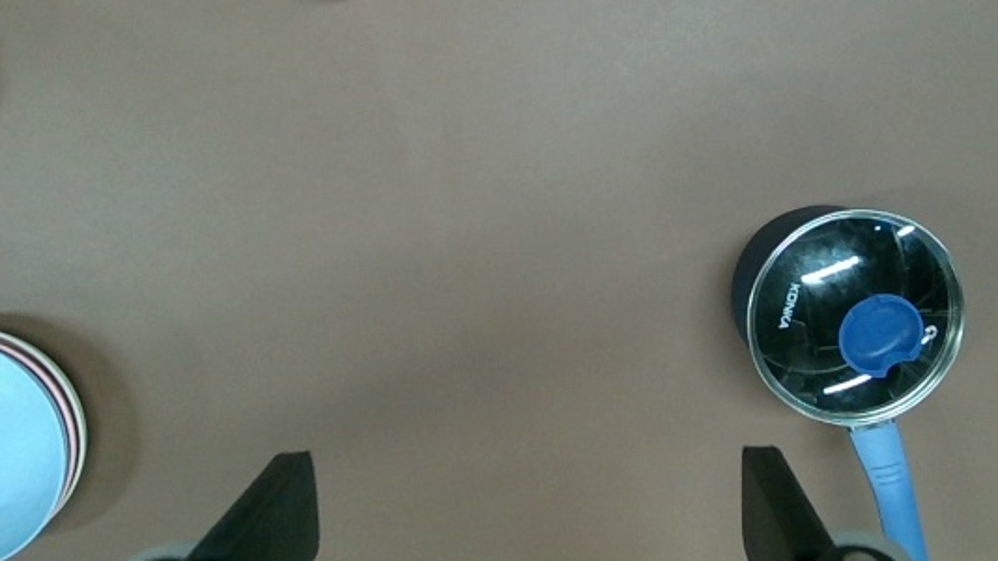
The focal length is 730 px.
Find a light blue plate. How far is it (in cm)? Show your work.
Location: (19, 425)
Edge pixels: (21, 367), (21, 548)
Span in the image = 548 − 367 = 181 px
True span ≈ 15.3 cm
Distance = focal length × true span / span in the image = 730 × 15.3 / 181 = 61.7 cm
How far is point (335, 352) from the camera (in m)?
0.648
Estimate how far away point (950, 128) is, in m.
0.631
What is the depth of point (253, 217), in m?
0.635
